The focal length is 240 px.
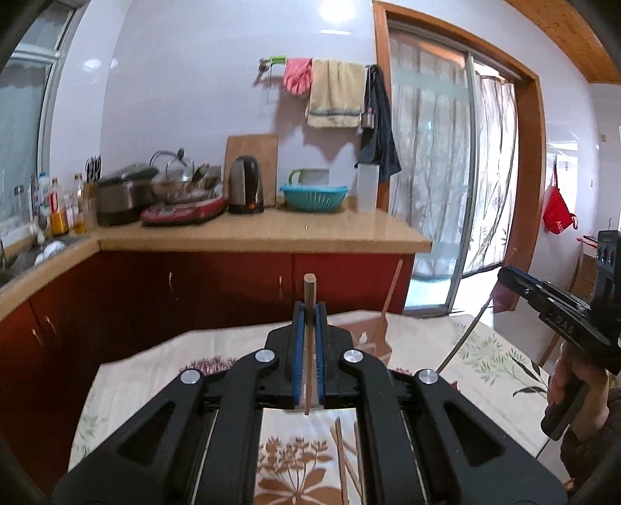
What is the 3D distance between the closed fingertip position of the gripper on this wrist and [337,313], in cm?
64.0

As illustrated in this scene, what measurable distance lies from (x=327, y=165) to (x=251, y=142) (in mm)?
387

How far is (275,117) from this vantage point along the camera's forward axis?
103.1 centimetres

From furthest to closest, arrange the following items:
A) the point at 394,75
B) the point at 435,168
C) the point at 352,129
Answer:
the point at 435,168
the point at 394,75
the point at 352,129

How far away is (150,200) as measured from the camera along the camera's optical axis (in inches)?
32.41

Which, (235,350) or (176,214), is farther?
(176,214)

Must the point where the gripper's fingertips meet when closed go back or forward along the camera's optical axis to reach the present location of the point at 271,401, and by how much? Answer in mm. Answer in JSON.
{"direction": "back", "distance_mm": 66}

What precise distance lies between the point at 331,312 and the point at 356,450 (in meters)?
0.490

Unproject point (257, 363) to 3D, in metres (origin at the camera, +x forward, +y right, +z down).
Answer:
(0.074, -0.018, 0.039)

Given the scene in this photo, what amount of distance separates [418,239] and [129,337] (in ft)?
3.825

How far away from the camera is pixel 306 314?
11.7cm

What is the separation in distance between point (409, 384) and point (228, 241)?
621 millimetres

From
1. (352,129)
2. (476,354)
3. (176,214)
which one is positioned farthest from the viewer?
(352,129)

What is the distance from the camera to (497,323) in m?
1.422

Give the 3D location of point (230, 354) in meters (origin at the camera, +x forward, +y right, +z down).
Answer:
(0.472, -0.174, 0.229)

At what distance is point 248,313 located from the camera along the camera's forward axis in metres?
0.726

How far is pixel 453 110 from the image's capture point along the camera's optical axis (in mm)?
1222

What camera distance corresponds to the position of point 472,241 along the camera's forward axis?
1.563 m

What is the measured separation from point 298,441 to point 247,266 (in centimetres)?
49.0

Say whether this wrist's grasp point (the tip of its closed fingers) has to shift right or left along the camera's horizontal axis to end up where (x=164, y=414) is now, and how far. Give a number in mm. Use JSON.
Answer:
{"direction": "left", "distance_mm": 44}

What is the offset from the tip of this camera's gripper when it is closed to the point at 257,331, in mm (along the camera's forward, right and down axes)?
(438, -130, 168)

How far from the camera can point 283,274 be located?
0.687 metres

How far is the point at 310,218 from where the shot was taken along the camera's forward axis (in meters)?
0.862

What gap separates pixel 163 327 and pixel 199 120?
991 millimetres

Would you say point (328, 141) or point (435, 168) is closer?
point (328, 141)

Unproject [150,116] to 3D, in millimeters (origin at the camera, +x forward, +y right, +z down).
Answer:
(960, -894, -755)

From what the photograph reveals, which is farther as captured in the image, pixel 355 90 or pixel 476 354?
pixel 355 90
